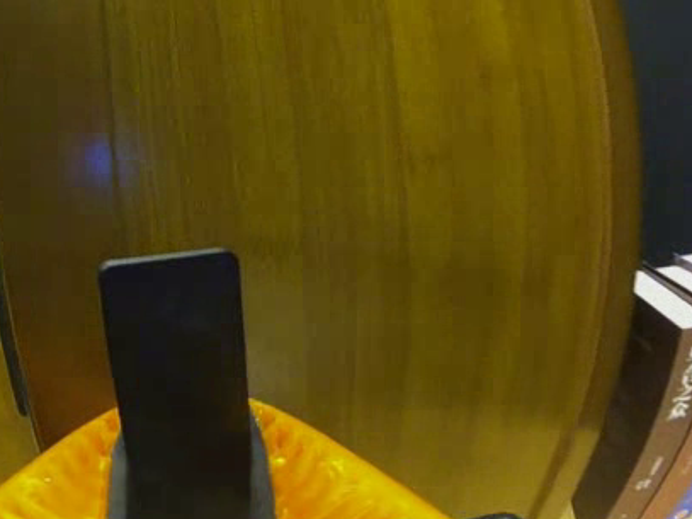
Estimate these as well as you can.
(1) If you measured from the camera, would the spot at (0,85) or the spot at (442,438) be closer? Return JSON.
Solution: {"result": "spot at (0,85)"}
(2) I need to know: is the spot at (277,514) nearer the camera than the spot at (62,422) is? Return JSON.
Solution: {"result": true}
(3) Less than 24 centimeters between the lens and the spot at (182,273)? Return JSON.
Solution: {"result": true}
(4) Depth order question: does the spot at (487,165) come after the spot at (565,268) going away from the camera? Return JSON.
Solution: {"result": false}
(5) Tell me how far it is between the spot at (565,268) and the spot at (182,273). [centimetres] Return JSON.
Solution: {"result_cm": 21.9}
